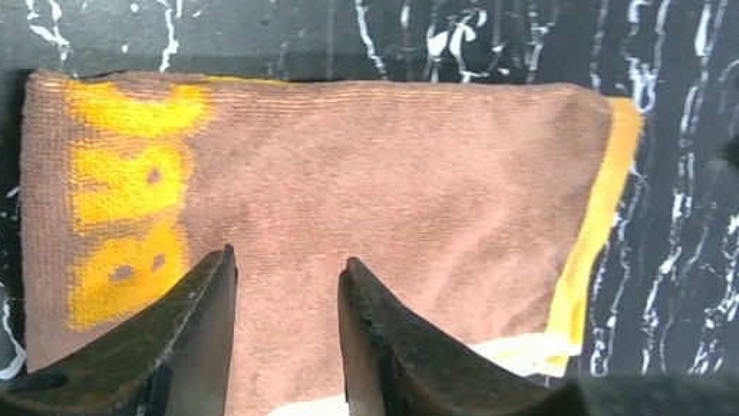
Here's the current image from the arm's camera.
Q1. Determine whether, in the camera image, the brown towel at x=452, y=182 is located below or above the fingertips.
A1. Above

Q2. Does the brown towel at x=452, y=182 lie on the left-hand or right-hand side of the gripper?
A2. Right

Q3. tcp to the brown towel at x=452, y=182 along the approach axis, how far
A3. 0.069 meters

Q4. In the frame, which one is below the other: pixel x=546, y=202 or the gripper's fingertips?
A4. The gripper's fingertips

